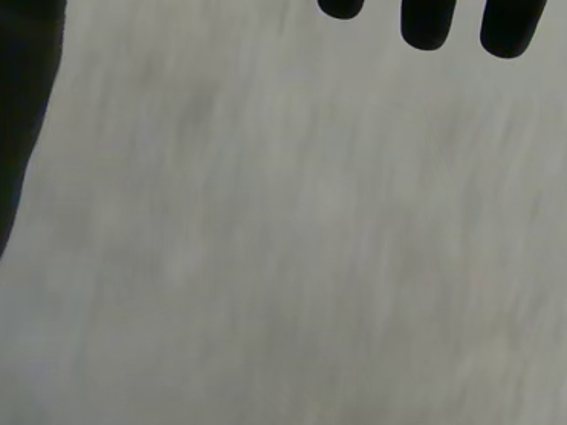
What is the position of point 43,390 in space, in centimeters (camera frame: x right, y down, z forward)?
(-26.6, 19.8, 66.8)

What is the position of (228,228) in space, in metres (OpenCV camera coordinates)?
(-0.058, 0.018, 0.648)

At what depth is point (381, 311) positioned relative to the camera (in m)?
0.71

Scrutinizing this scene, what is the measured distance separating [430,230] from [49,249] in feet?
1.36

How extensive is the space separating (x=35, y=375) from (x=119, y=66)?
0.34 metres

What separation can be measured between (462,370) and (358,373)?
144mm

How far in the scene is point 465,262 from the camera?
715 mm

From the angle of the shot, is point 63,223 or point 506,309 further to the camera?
point 506,309

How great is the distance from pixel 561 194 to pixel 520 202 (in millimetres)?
55

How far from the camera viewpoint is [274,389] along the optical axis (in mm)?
722

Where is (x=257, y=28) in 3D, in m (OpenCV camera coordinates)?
(-0.024, -0.175, 0.591)

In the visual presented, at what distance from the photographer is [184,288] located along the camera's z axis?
66.0cm

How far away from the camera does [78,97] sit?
0.58m

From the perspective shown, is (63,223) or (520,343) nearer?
(63,223)

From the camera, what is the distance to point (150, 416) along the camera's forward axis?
2.309 ft

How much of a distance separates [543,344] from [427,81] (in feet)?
1.30

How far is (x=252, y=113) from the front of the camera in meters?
0.61

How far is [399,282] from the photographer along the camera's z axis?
0.71 metres

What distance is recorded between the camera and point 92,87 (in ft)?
1.91

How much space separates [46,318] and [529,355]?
60.1cm
